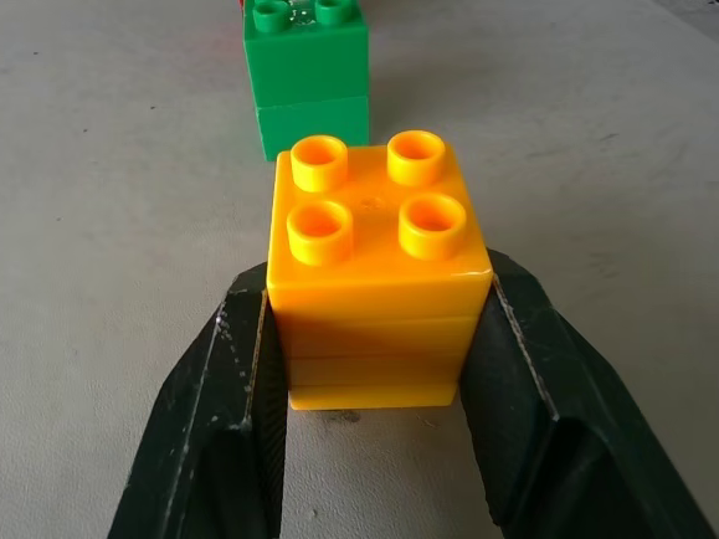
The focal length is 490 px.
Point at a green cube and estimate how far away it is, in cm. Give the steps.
Location: (306, 32)
Endpoints: (244, 45), (366, 31)
Size in pixels = √((366 - 244)² + (45 - 31)²) = 123 px
Physical size ≈ 3.0 cm
Distance from the camera = focal length · physical size / size in pixels = 490 · 3.0 / 123 = 12.0 cm
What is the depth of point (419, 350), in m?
0.081
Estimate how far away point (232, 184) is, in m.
0.136
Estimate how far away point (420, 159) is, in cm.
8.0
